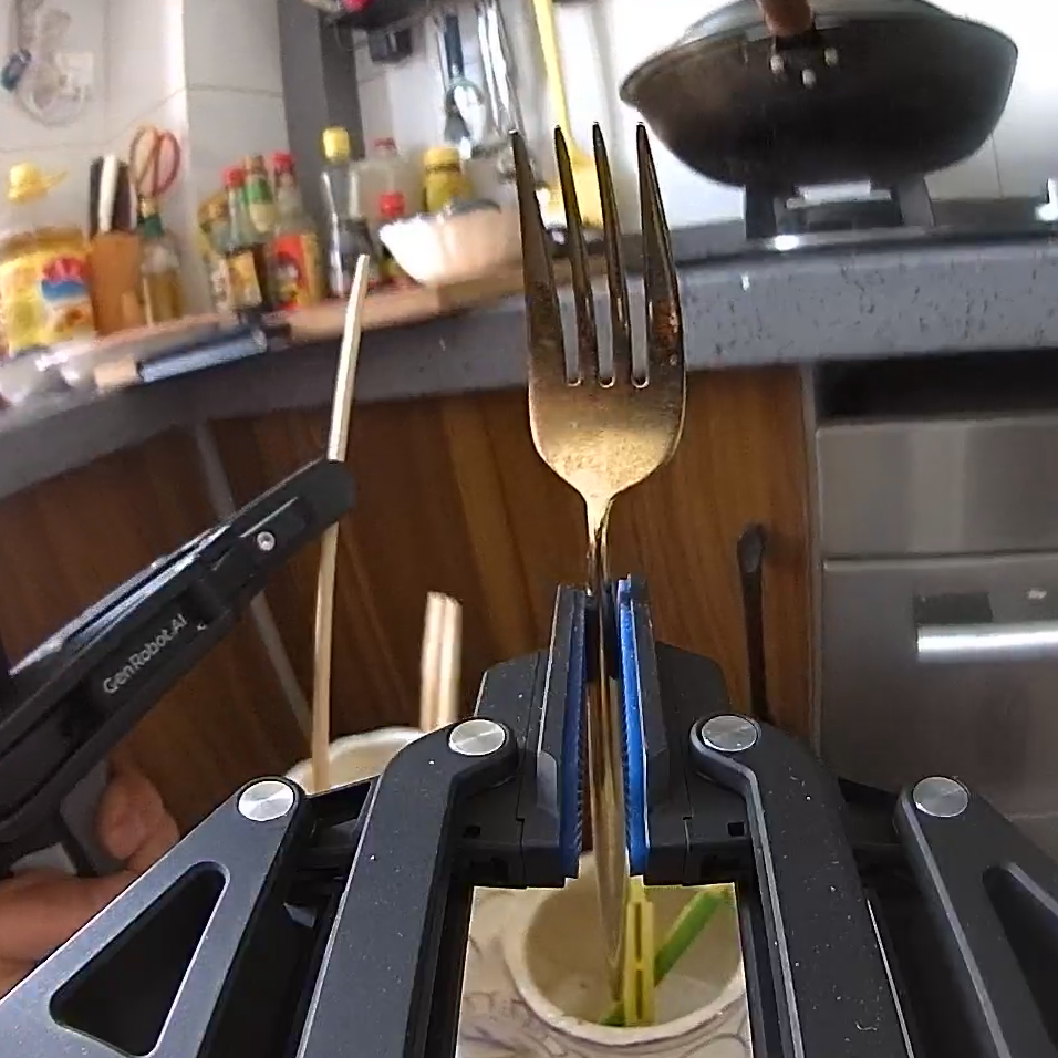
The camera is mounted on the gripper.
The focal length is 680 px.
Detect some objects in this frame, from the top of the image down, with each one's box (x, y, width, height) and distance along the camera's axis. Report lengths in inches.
red scissors: [128, 124, 53, 79]; 29.5 in
sauce bottle: [322, 126, 54, 172]; 31.8 in
sauce bottle: [424, 145, 49, 67]; 35.9 in
sauce bottle: [269, 152, 56, 157]; 31.3 in
sauce bottle: [138, 197, 47, 127]; 30.3 in
white bowl: [380, 206, 141, 80]; 22.0 in

